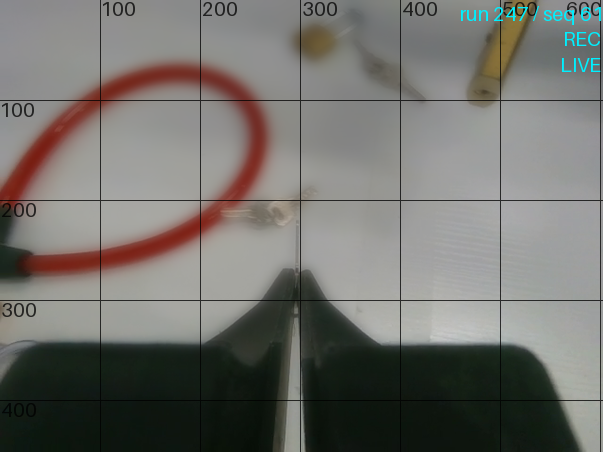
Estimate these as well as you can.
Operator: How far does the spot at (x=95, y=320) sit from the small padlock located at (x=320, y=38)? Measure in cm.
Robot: Approximately 28.7 cm.
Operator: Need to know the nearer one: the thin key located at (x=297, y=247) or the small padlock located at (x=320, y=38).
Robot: The thin key.
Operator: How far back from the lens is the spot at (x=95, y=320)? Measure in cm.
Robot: Approximately 24.0 cm.
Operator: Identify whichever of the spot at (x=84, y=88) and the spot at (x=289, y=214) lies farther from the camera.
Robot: The spot at (x=84, y=88).
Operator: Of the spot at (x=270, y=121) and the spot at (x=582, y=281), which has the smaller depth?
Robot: The spot at (x=582, y=281).
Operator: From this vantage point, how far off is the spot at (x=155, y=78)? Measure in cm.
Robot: Approximately 31.6 cm.
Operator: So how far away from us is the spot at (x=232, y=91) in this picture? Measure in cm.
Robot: Approximately 30.5 cm.
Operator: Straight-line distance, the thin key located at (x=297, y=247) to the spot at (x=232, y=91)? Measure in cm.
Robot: Approximately 14.7 cm.
